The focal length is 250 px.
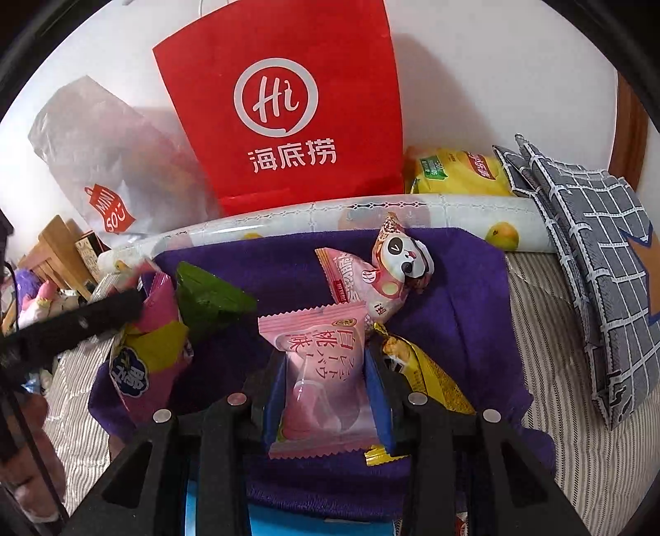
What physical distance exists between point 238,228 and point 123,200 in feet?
0.61

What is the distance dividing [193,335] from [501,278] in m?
0.26

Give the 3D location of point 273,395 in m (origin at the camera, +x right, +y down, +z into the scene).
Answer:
(-0.018, 0.038, 0.081)

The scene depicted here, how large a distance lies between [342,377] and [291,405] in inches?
0.94

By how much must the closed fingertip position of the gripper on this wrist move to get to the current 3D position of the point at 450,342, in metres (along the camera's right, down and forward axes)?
(0.088, 0.004, 0.034)

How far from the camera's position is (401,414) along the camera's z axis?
2.81 inches

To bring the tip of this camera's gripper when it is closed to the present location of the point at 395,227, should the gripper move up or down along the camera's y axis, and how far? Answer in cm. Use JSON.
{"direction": "up", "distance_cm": 8.0}

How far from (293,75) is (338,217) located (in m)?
0.14

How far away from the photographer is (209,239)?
24.8cm

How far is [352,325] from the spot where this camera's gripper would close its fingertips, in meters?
0.03

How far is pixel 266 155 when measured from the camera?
0.23 metres

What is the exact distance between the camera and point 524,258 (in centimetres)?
20.6

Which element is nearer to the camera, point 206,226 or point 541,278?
point 541,278

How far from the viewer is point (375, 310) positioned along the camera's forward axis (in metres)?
0.16

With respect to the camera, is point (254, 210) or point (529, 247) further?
point (254, 210)

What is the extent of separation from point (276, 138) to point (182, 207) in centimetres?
16.2

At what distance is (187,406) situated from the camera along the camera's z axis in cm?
16.7

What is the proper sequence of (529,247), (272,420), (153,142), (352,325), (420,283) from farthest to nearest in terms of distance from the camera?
(153,142) > (529,247) > (420,283) > (352,325) > (272,420)

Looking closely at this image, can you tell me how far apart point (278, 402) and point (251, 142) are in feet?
0.79

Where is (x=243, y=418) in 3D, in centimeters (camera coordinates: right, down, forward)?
(-2.6, 4.3, 7.1)

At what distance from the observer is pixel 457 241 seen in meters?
0.19

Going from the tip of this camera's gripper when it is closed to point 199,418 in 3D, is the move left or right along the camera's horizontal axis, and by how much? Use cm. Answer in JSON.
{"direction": "left", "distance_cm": 4.4}

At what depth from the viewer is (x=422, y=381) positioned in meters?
0.11

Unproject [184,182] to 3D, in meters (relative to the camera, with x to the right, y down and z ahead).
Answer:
(-0.189, -0.138, 0.279)

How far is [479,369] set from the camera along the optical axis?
13.3cm

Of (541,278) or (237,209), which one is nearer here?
(541,278)

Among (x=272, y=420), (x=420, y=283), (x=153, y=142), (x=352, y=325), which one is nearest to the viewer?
(x=272, y=420)
